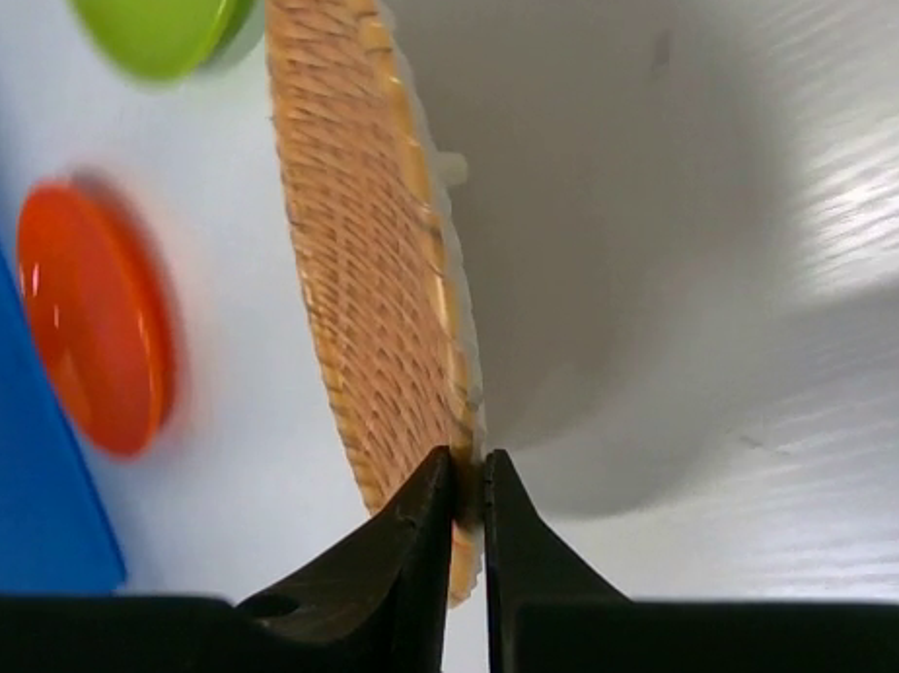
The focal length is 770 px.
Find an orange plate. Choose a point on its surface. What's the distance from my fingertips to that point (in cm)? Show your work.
Where the fingertips would meet: at (469, 464), depth ~ 14.9 cm
Orange plate: at (90, 294), depth ~ 40.9 cm
Ahead = object depth - fingertip depth = 40.9 - 14.9 = 26.0 cm
Right of the fingertips ~ -21.5 cm
Down from the fingertips ~ -5.8 cm
Total distance = sqrt(ahead**2 + right**2 + down**2) = sqrt(26.0**2 + (-21.5)**2 + (-5.8)**2) = 34.2 cm
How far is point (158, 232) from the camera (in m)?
0.355
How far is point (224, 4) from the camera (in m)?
0.252
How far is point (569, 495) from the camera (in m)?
0.233
